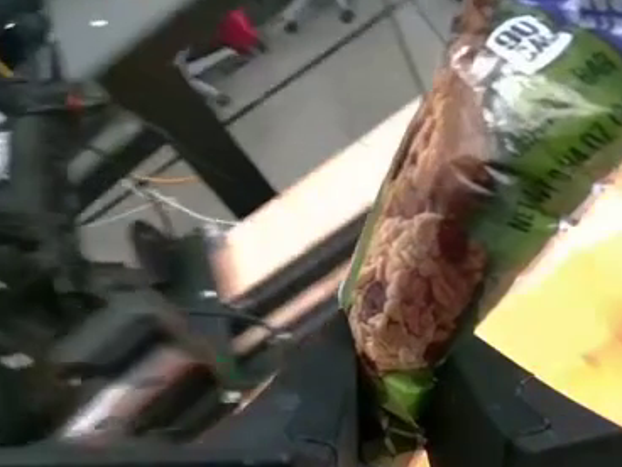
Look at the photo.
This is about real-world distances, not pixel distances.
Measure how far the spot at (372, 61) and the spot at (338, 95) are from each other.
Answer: 0.22 m
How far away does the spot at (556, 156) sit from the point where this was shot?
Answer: 0.07 m
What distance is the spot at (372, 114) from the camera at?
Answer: 2.05 m
